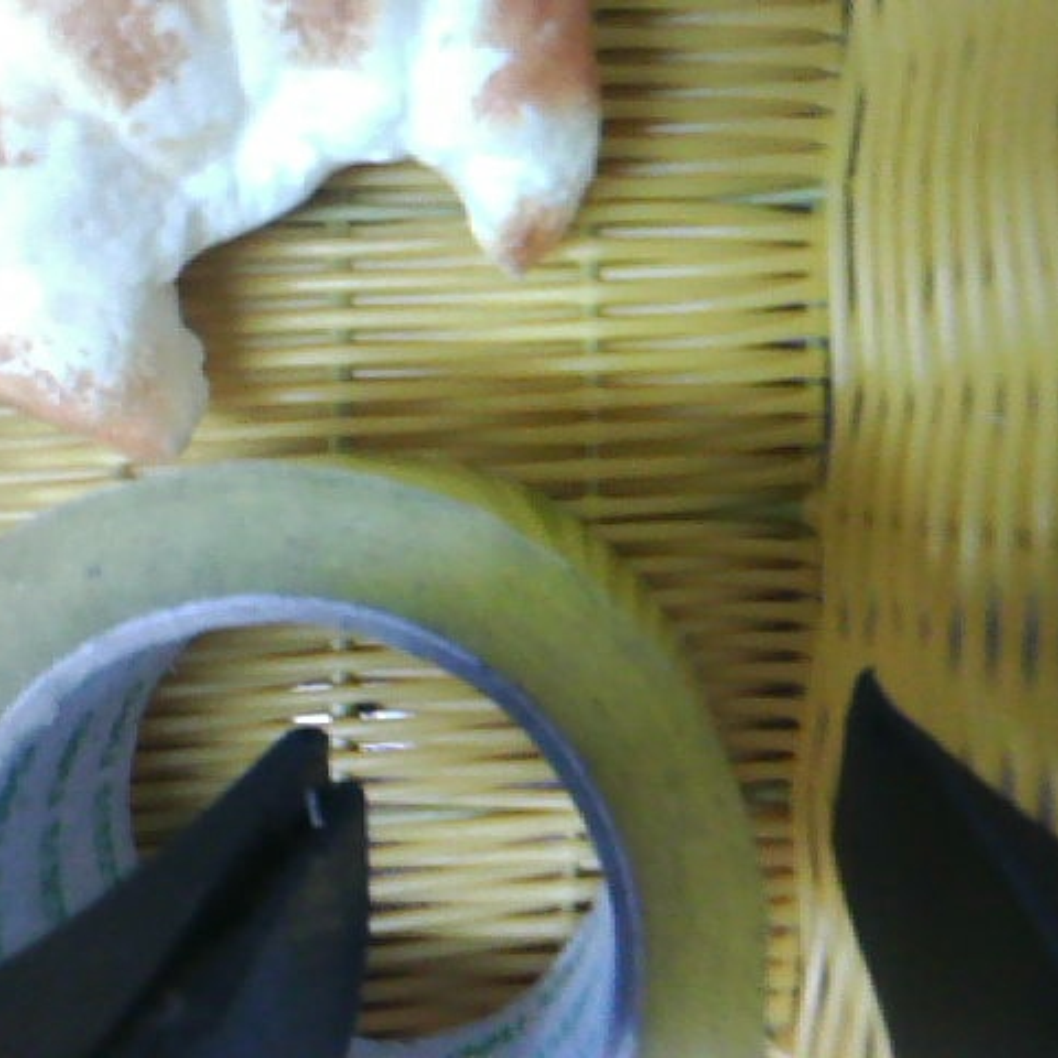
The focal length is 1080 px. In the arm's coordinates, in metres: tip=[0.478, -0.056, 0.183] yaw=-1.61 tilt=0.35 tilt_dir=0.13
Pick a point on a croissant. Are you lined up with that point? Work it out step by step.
Croissant: pixel (73, 144)
Going straight down, the gripper lands at: (602, 788)
Gap right in the picture: about -0.063 m
Gap up in the picture: about 0.077 m
Picture right, in the arm's axes = (cos(yaw), sin(yaw)) = (cos(-1.61), sin(-1.61)) = (-0.039, -0.999)
Picture up, in the arm's axes = (-sin(yaw), cos(yaw)) = (0.999, -0.039)
Move = gap right * picture right + gap up * picture up = -0.063 * (-0.039, -0.999) + 0.077 * (0.999, -0.039) = (0.079, 0.060) m
New position = tip + move = (0.478, -0.056) + (0.079, 0.060) = (0.557, 0.004) m
Distance to move = sqrt(0.079^2 + 0.060^2) = 0.099 m
Lined up (within 0.02 m)? 0.099 >= 0.02, so no
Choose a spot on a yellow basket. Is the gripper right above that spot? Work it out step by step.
Yellow basket: pixel (856, 358)
Going straight down, the gripper lands at: (602, 788)
Gap right in the picture: about 0.037 m
Gap up in the picture: about 0.051 m
Picture right, in the arm's axes = (cos(yaw), sin(yaw)) = (cos(-1.61), sin(-1.61)) = (-0.039, -0.999)
Picture up, in the arm's axes = (-sin(yaw), cos(yaw)) = (0.999, -0.039)
Move = gap right * picture right + gap up * picture up = 0.037 * (-0.039, -0.999) + 0.051 * (0.999, -0.039) = (0.050, -0.039) m
New position = tip + move = (0.478, -0.056) + (0.050, -0.039) = (0.528, -0.095) m
Distance to move = sqrt(0.050^2 + (-0.039)^2) = 0.063 m
Lined up (within 0.02 m)? 0.063 >= 0.02, so no
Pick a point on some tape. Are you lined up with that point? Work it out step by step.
Tape: pixel (14, 688)
Going straight down, the gripper lands at: (602, 788)
Gap right in the picture: about -0.066 m
Gap up in the picture: about 0.011 m
Picture right, in the arm's axes = (cos(yaw), sin(yaw)) = (cos(-1.61), sin(-1.61)) = (-0.039, -0.999)
Picture up, in the arm's axes = (-sin(yaw), cos(yaw)) = (0.999, -0.039)
Move = gap right * picture right + gap up * picture up = -0.066 * (-0.039, -0.999) + 0.011 * (0.999, -0.039) = (0.014, 0.066) m
New position = tip + move = (0.478, -0.056) + (0.014, 0.066) = (0.492, 0.010) m
Distance to move = sqrt(0.014^2 + 0.066^2) = 0.067 m
Lined up (within 0.02 m)? 0.067 >= 0.02, so no
